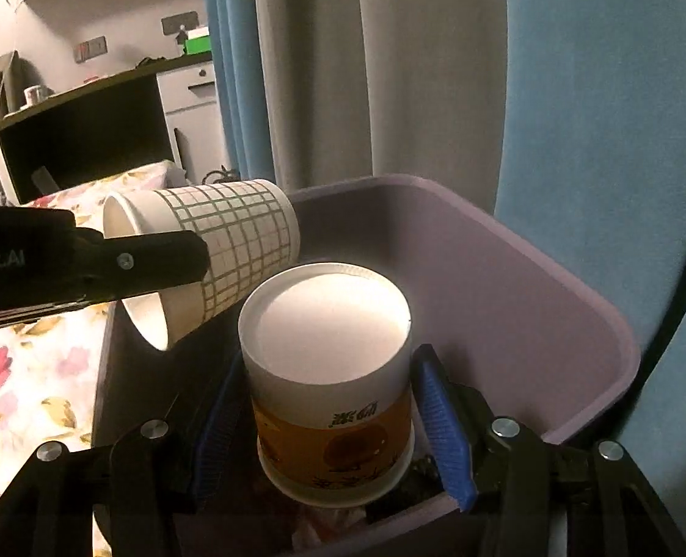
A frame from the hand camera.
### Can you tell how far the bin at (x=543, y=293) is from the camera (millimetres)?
about 183 mm

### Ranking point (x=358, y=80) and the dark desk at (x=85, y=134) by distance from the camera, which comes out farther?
the dark desk at (x=85, y=134)

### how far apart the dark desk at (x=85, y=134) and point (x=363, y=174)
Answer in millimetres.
about 1427 mm

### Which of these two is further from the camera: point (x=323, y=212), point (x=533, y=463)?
point (x=323, y=212)

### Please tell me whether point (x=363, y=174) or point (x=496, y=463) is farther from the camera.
point (x=363, y=174)

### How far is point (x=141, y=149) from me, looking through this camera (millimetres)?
about 1240 mm

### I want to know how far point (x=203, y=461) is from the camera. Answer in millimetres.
about 71 mm

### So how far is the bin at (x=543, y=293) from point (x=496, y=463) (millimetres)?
about 139 mm

